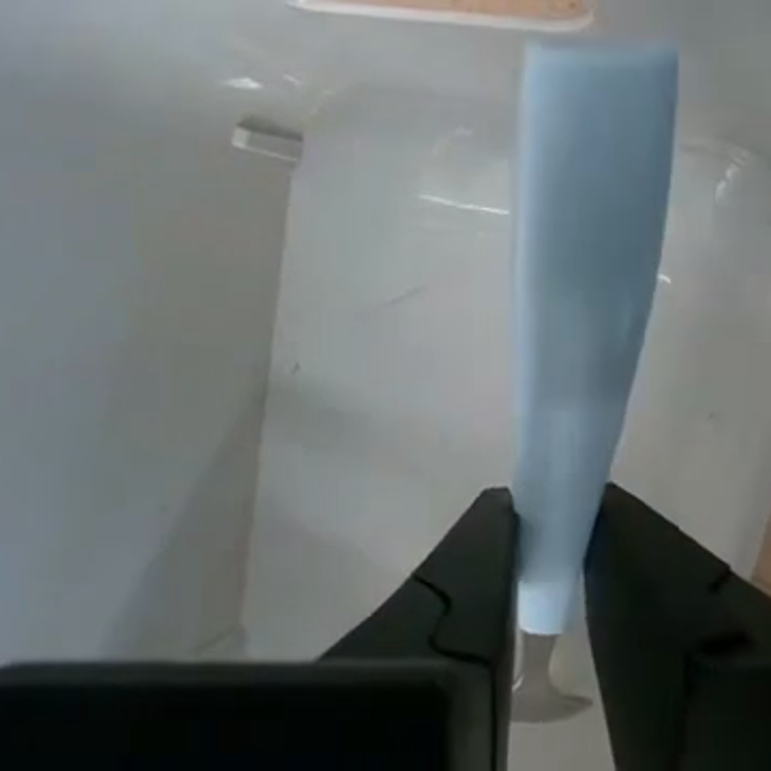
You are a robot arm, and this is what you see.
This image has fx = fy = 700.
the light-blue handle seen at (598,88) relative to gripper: 0.1 cm to the right; 6.0 cm up; 2.5 cm back
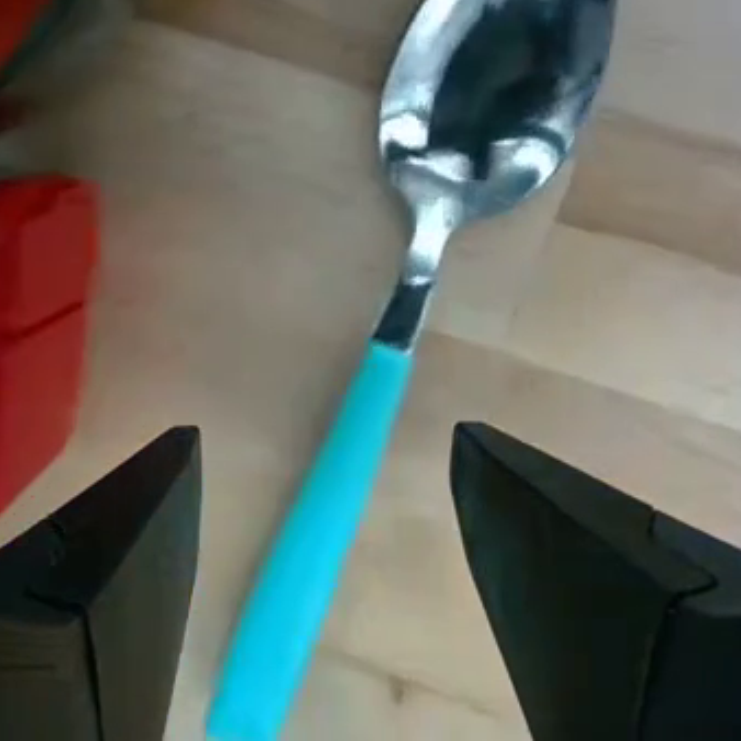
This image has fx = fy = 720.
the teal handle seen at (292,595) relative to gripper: 0.6 cm to the left; 5.9 cm down; 4.1 cm forward
